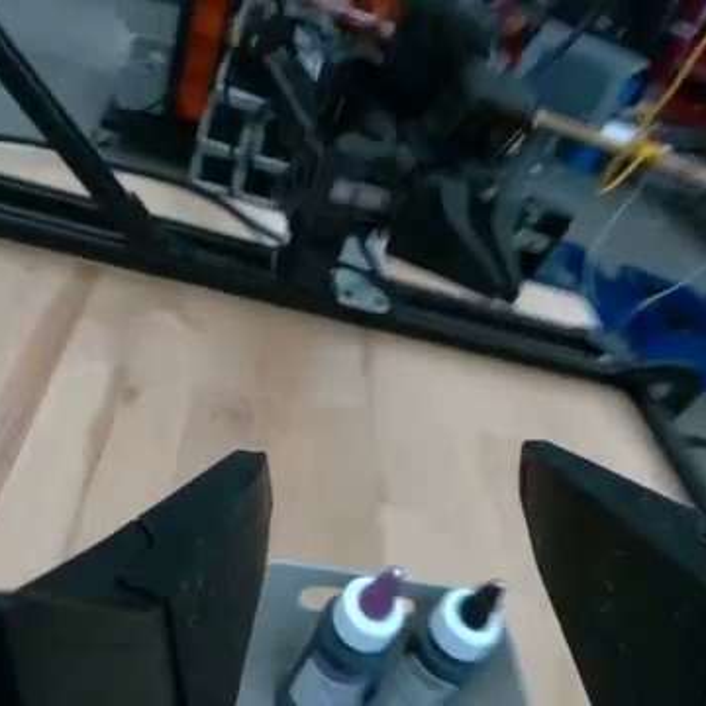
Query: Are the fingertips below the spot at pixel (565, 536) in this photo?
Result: no
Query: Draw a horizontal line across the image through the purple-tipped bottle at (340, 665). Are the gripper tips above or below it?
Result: above
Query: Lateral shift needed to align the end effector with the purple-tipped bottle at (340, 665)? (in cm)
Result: 0.9 cm to the left
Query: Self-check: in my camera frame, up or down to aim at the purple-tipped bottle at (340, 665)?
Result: down
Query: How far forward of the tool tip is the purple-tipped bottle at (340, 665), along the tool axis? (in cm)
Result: 10.9 cm
